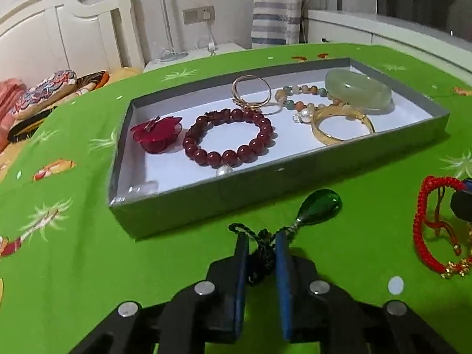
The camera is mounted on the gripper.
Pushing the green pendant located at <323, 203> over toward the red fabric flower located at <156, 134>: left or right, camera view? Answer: left
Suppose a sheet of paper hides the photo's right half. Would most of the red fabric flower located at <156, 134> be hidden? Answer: no
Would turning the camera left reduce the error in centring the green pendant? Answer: no
